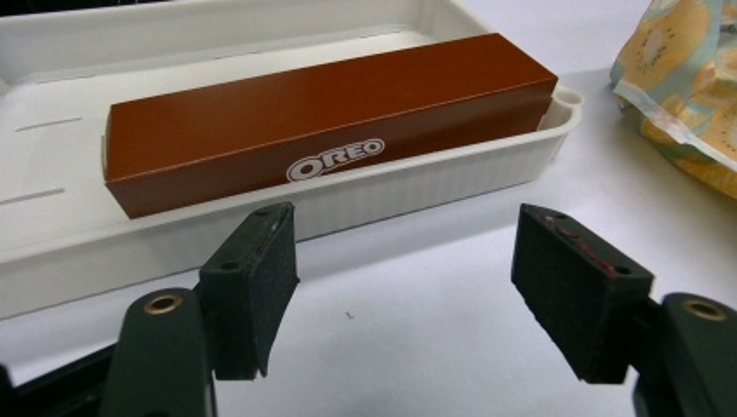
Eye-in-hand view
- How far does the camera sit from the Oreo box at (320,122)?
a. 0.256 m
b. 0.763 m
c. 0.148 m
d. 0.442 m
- c.
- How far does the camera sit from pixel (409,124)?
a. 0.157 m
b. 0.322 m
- a.
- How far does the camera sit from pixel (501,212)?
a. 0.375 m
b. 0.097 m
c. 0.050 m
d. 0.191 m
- d.
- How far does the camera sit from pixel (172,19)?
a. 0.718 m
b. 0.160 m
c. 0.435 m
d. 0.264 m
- d.
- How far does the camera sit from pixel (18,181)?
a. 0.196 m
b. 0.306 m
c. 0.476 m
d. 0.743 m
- a.
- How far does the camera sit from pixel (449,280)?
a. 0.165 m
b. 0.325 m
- a.
